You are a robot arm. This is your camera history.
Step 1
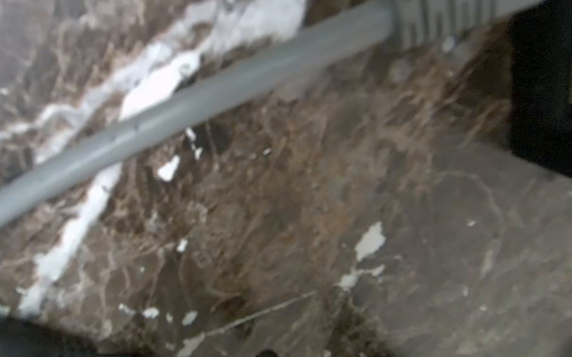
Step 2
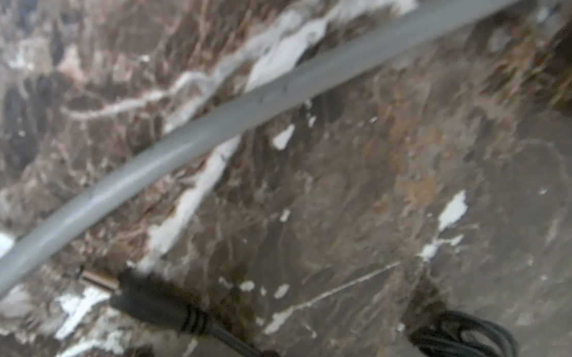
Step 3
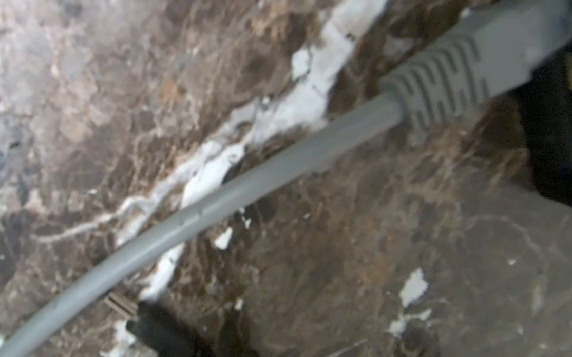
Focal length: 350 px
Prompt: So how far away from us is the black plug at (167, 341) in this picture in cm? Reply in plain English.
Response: Somewhere near 8.5cm.

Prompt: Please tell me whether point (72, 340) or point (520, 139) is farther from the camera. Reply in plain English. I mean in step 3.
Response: Point (520, 139) lies farther out.

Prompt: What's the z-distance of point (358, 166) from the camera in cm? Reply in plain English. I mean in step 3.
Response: About 9.0cm.

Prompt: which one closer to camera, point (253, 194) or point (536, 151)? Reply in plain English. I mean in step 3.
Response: Looks like point (253, 194).

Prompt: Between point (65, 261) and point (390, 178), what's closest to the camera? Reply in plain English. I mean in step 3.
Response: Closer: point (65, 261)

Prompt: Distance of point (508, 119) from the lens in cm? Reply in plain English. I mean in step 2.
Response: That's 10.1cm.

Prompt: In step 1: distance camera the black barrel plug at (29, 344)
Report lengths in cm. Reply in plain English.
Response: 7.1cm.

